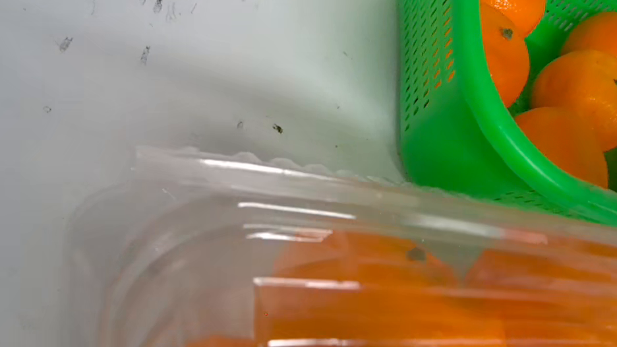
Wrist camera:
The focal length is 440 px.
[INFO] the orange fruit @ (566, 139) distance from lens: 10.6 inches
